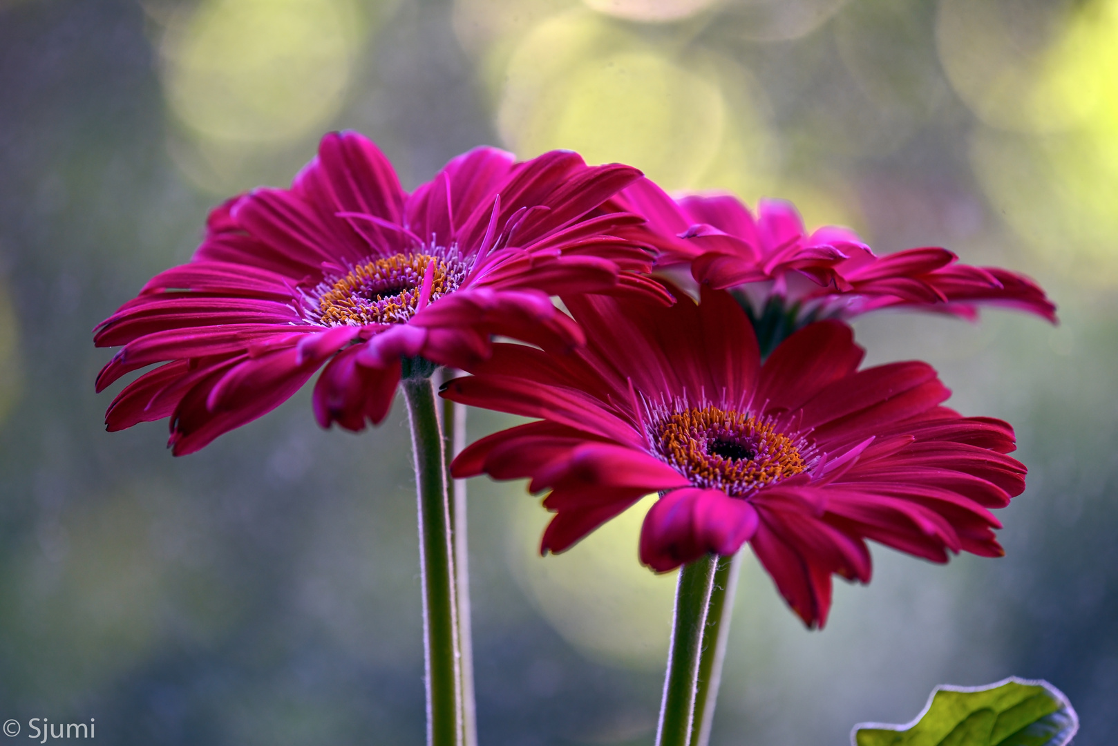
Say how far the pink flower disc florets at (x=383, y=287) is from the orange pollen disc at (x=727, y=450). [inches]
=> 3 in
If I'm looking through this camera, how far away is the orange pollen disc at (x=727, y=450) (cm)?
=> 20 cm
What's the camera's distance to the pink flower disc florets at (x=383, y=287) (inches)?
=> 8 in
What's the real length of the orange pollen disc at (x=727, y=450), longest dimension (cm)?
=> 3 cm
